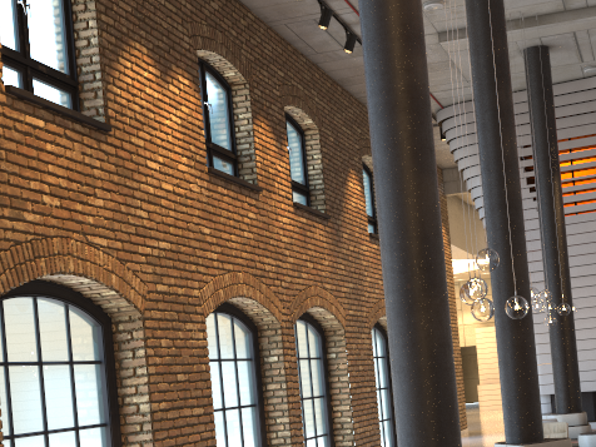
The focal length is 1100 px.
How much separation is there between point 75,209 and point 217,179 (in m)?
3.23

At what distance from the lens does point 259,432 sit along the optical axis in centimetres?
1348

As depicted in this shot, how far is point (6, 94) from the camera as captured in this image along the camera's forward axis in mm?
8594

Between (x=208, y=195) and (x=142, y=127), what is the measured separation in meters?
1.53

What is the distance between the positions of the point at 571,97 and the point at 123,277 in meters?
11.0

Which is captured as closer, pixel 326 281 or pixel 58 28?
pixel 58 28

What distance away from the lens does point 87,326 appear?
32.6ft

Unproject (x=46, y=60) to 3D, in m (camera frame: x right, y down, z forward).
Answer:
(-2.13, -1.36, 9.80)

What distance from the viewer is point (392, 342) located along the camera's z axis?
6.39 m

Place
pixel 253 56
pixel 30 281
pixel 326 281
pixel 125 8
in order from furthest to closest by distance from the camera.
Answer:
pixel 326 281, pixel 253 56, pixel 125 8, pixel 30 281

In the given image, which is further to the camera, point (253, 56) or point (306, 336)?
point (306, 336)

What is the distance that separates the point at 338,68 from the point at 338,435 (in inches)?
217

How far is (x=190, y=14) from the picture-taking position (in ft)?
40.3

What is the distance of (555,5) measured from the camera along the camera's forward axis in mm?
14858

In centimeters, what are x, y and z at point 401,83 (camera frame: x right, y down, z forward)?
(60, -80, 649)

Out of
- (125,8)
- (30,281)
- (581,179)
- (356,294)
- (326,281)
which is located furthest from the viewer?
(581,179)

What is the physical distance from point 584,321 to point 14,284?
41.1 feet

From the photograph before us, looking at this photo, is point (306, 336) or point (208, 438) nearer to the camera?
point (208, 438)

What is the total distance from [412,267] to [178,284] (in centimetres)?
502

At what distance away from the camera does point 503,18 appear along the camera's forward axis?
36.0 ft

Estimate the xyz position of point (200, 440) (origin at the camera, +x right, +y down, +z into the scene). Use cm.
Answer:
(-98, 218, 1102)

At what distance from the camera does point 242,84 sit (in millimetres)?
13806

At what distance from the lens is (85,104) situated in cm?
1012
